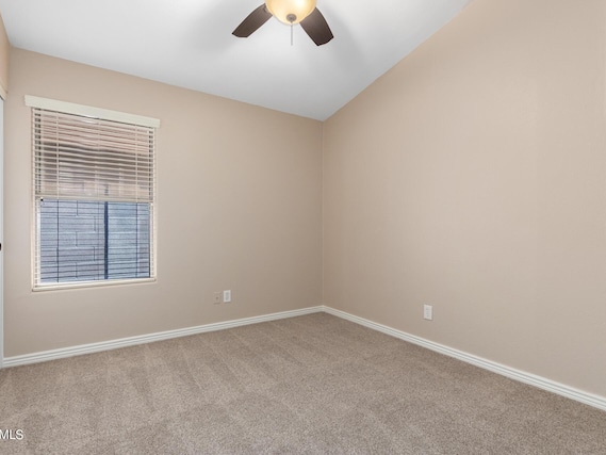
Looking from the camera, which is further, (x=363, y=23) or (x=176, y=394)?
(x=363, y=23)

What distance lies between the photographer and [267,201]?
12.4 feet

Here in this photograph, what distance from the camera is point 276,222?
12.7ft

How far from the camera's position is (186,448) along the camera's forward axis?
162 cm

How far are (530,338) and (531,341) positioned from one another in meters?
0.02

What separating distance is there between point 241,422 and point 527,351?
2.04m

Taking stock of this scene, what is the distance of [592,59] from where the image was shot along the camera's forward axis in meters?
2.12

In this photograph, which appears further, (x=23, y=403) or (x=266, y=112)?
(x=266, y=112)

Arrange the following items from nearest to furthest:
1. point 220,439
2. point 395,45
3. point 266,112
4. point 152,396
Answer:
point 220,439 < point 152,396 < point 395,45 < point 266,112

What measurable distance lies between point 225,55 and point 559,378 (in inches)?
139

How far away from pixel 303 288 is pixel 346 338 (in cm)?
100

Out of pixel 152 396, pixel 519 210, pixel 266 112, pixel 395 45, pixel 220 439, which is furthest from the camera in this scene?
pixel 266 112

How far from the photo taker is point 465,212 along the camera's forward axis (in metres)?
2.77

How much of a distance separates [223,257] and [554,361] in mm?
2881

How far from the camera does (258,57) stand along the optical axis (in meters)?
2.95

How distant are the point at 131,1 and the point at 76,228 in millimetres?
1869

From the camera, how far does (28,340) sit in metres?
2.52

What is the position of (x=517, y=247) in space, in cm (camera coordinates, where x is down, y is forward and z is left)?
(15, 247, -156)

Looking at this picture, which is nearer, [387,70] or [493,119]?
[493,119]

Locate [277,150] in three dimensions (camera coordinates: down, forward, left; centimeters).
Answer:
(-91, 387, 31)

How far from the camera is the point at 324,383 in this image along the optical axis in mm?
2325

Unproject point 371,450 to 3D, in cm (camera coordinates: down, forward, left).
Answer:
(110, 164, -33)

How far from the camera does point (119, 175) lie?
293cm
